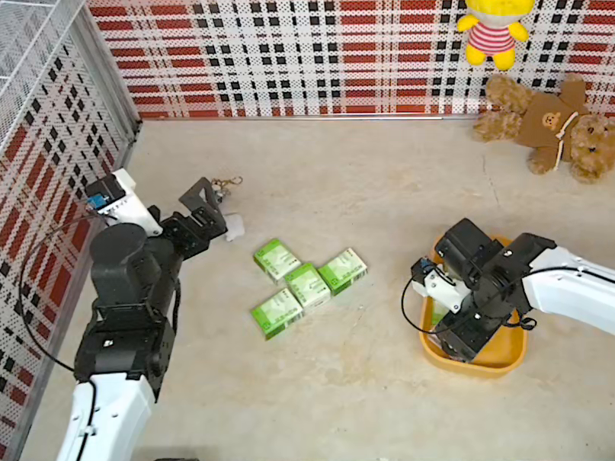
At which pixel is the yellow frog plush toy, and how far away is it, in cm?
(493, 28), 99.9 cm
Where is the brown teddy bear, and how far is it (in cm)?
(558, 129), 111.2 cm
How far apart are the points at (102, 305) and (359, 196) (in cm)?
60.4
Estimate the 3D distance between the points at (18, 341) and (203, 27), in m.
0.640
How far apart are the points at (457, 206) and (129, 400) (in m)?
0.724
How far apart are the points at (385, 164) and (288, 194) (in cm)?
21.0
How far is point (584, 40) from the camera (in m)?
1.133
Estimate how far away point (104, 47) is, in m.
1.121
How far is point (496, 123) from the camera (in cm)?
113.1
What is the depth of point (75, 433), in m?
0.487
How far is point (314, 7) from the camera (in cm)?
107.1
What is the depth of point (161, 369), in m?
0.576
